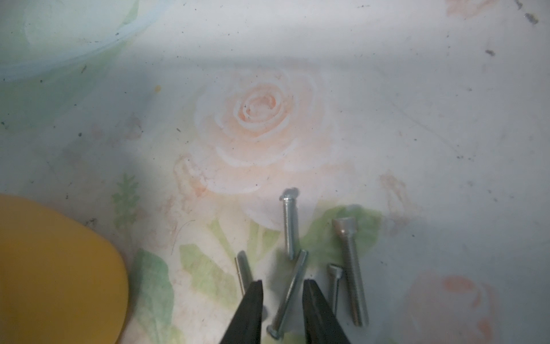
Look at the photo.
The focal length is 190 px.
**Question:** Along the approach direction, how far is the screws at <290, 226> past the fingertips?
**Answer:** Approx. 2.7 centimeters

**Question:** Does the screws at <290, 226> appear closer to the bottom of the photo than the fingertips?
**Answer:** No

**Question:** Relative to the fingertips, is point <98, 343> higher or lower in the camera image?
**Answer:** Lower

